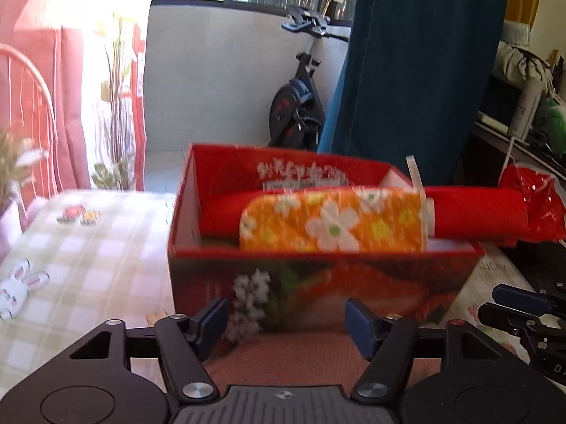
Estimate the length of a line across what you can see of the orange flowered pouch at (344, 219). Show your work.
Physical span ≈ 19.4 cm
Edge pixels: (240, 220), (426, 219)
Span in the image = √((426 − 240)² + (220 − 219)²) = 186 px
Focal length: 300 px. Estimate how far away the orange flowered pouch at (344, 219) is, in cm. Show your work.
Distance from the camera = focal length × physical span / span in the image = 300 × 19.4 / 186 = 31.3 cm
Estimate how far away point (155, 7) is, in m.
1.242
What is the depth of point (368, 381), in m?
0.062
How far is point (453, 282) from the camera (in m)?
0.275
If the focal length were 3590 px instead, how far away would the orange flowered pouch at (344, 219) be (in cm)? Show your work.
Distance from the camera = focal length × physical span / span in the image = 3590 × 19.4 / 186 = 374.4 cm
